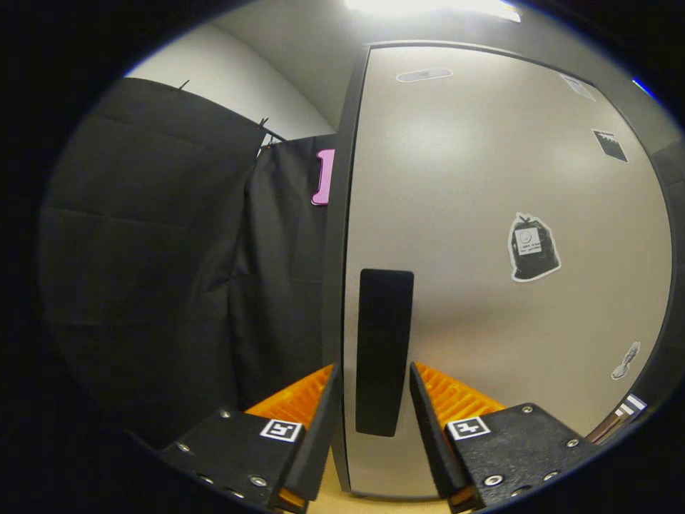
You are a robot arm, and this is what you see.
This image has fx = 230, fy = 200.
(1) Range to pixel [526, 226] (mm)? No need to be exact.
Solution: 122 mm.
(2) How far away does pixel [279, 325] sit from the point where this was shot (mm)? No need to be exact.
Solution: 870 mm.
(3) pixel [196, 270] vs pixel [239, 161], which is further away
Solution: Pixel [239, 161].
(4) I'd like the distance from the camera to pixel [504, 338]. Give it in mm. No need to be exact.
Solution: 119 mm.
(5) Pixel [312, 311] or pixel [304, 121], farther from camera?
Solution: Pixel [304, 121].
